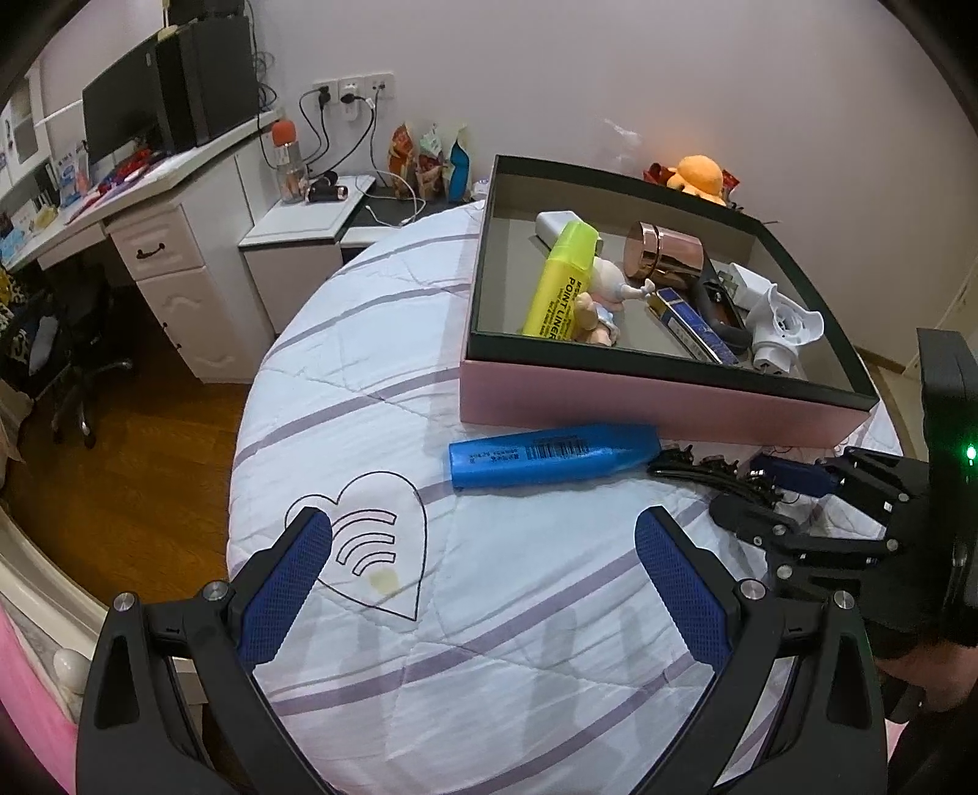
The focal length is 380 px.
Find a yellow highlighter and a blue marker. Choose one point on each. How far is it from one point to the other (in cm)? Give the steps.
Yellow highlighter: at (560, 281), depth ~ 17.8 cm
Blue marker: at (551, 455), depth ~ 16.4 cm
Gap in the image plane ~ 8.4 cm
Depth gap = 17.8 - 16.4 = 1.4 cm
Straight-line distance = sqrt(gap in the image plane**2 + depth gap**2) = sqrt(8.4**2 + 1.4**2) = 8.5 cm
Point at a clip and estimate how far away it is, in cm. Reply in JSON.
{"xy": [697, 474], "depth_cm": 17.0}
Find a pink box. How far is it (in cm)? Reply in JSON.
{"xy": [642, 403], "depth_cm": 16.2}
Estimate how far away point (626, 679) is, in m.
0.116
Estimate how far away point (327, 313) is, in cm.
22.6
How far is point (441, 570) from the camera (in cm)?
14.2
